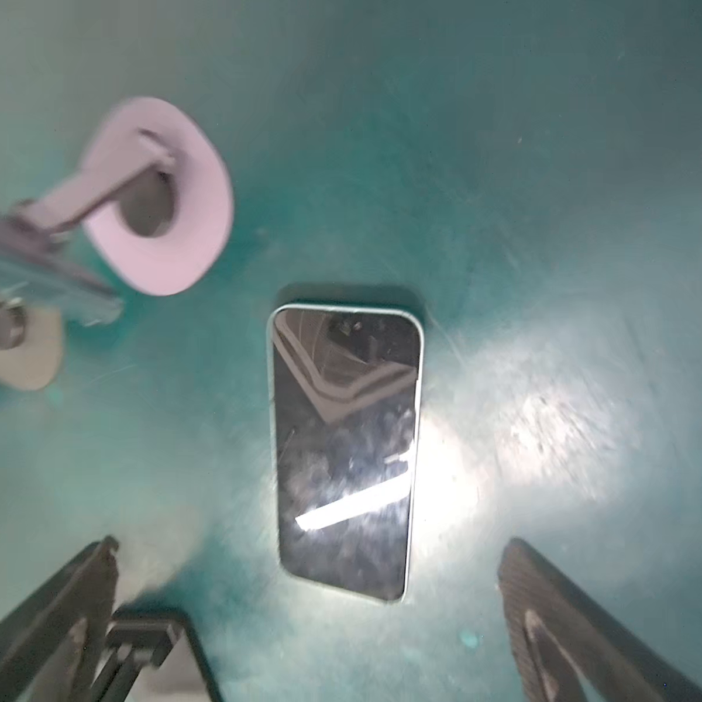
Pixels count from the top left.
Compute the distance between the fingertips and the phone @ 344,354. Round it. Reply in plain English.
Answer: Looks like 0.11 m.
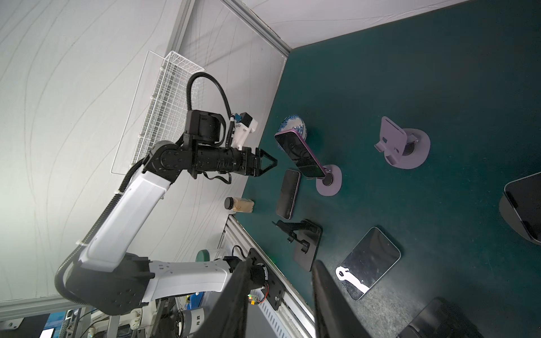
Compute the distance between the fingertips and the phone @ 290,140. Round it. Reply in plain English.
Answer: Looks like 0.34 m.
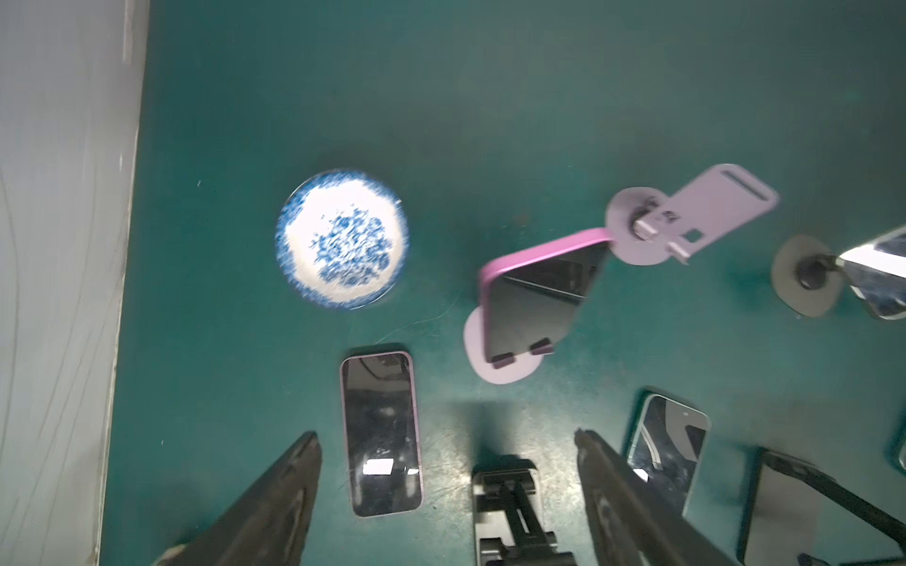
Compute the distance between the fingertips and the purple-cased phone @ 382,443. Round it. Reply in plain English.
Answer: Looks like 0.26 m.
